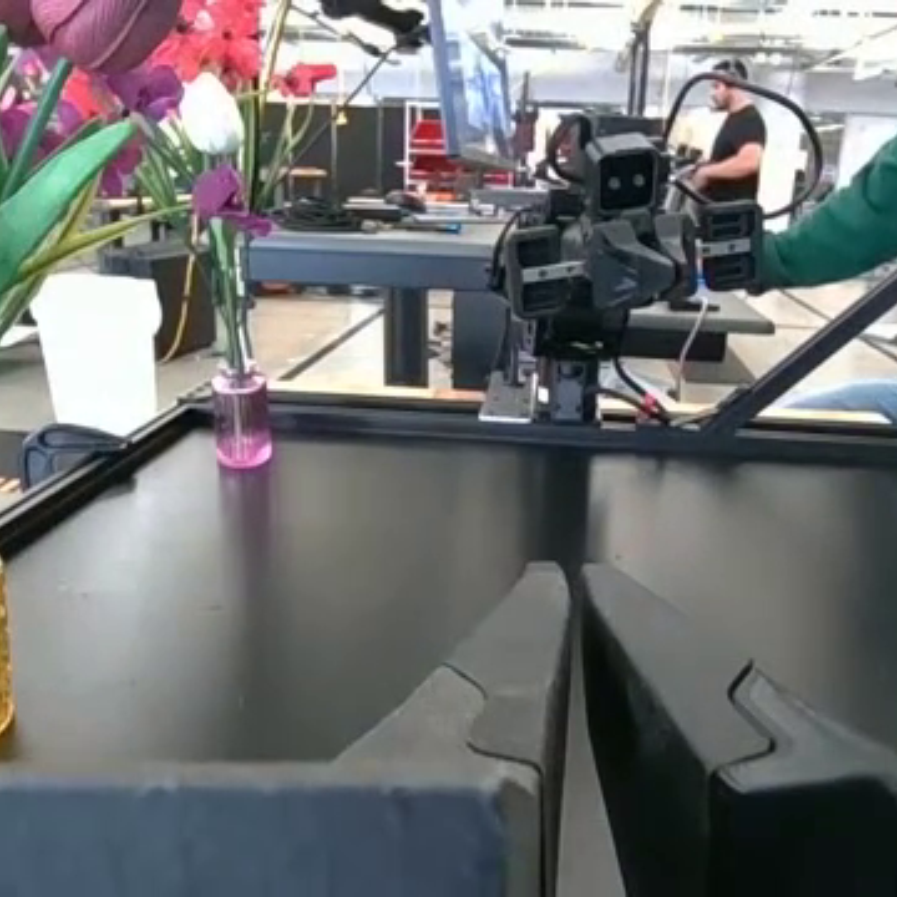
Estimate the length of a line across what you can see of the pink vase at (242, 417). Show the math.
Actual size ≈ 7.7 cm
Opposite edges: (240, 374), (245, 466)
Size in pixels = √((245 − 240)² + (466 − 374)²) = 92 px
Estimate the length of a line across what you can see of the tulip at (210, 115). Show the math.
Actual size ≈ 4.8 cm
Opposite edges: (210, 73), (210, 153)
Size in pixels = 153 − 73 = 80 px
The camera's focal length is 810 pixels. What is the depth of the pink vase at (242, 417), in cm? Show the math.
Depth = focal length × actual size ÷ size in pixels = 810 × 7.7 ÷ 92 = 67.8 cm
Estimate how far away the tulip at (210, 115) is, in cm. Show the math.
Depth = focal length × actual size ÷ size in pixels = 810 × 4.8 ÷ 80 = 48.6 cm
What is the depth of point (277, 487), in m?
0.645
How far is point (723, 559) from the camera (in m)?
0.549
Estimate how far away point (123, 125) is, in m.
0.256
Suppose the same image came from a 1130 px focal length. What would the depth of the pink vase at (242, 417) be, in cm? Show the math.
Depth = focal length × actual size ÷ size in pixels = 1130 × 7.7 ÷ 92 = 94.6 cm
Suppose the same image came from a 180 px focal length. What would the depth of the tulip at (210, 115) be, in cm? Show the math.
Depth = focal length × actual size ÷ size in pixels = 180 × 4.8 ÷ 80 = 10.8 cm
